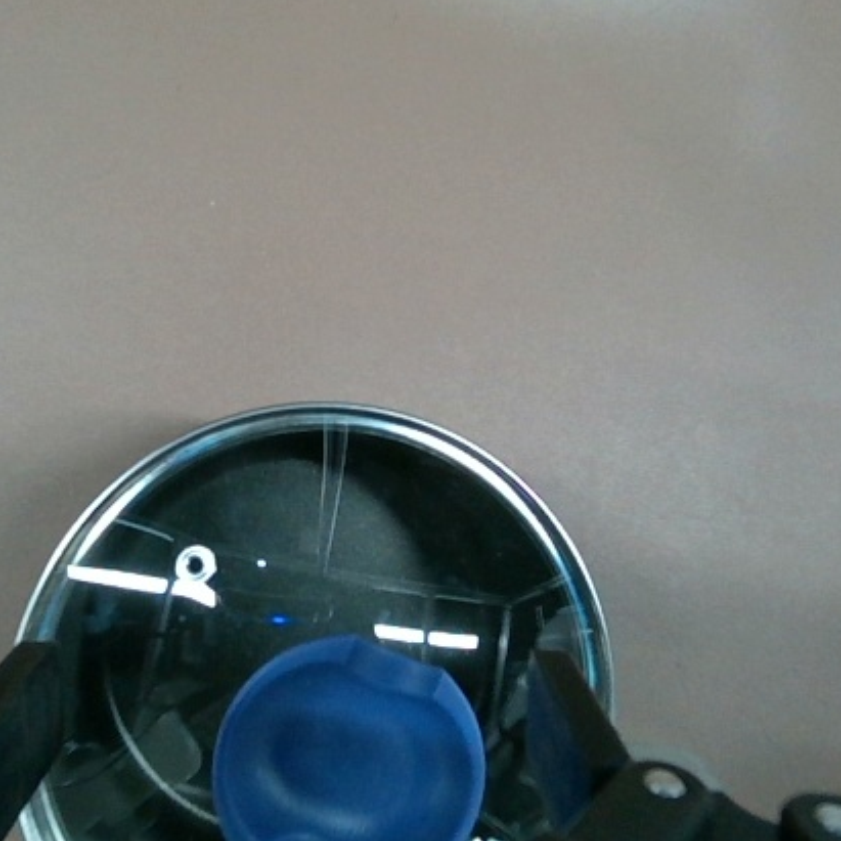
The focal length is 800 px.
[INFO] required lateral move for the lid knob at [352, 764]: Right
